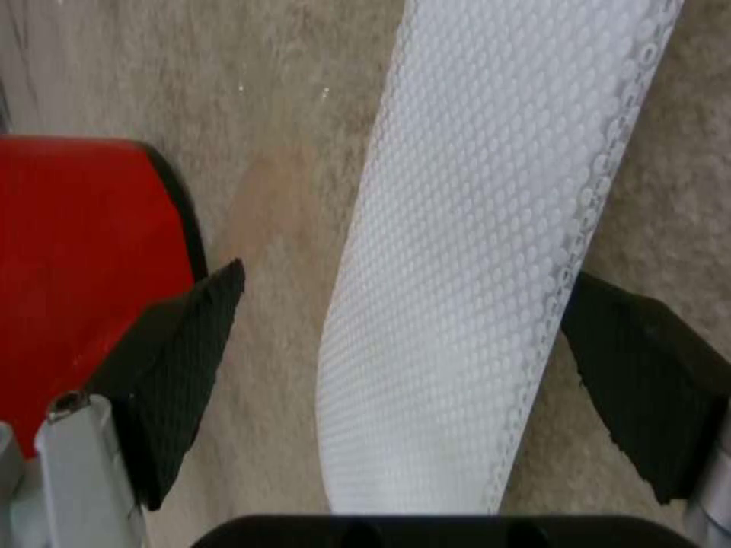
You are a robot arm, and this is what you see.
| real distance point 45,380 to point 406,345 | 0.213 metres |
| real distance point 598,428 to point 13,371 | 0.282 metres |
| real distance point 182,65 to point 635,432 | 0.335 metres |
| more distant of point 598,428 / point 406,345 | point 406,345 |
